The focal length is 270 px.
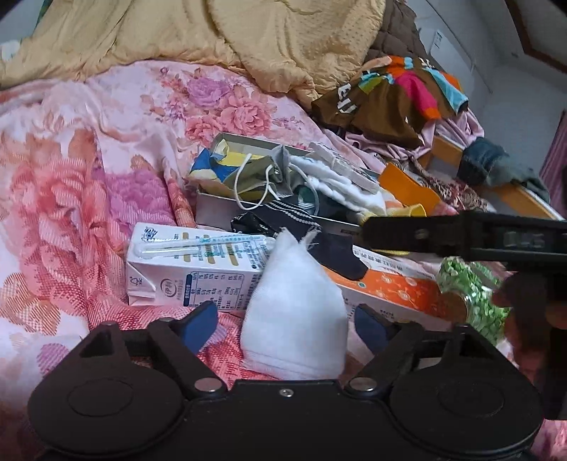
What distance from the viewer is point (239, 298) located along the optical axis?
0.571 feet

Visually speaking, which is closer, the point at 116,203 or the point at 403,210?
the point at 116,203

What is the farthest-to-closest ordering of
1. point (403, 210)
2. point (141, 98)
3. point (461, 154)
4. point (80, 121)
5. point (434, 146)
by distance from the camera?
1. point (434, 146)
2. point (461, 154)
3. point (141, 98)
4. point (403, 210)
5. point (80, 121)

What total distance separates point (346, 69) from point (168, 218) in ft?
2.57

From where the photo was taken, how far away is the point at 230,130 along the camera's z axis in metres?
0.53

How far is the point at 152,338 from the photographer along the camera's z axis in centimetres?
8.1

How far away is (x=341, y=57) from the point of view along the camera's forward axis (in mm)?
707

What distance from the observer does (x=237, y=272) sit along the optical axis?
166mm

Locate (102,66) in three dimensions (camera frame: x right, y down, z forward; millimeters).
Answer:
(-445, -429, 410)

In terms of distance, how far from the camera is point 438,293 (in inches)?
8.78

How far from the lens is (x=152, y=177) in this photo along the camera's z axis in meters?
0.26

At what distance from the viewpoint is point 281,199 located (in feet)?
0.91

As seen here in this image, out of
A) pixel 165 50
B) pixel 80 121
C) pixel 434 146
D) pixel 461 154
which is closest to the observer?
pixel 80 121

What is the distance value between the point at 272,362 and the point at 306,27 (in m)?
1.08

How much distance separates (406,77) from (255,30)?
0.53 metres

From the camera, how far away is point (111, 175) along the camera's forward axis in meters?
0.23

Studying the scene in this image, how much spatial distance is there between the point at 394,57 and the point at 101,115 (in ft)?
2.87

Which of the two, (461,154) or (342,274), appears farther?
(461,154)

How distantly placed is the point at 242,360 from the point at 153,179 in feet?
0.73

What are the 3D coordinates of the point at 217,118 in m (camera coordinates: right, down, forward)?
(-0.155, -0.282, 0.533)

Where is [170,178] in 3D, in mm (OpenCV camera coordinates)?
(-125, -71, 259)

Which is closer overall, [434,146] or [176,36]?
[176,36]

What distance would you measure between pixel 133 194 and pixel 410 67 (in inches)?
34.36
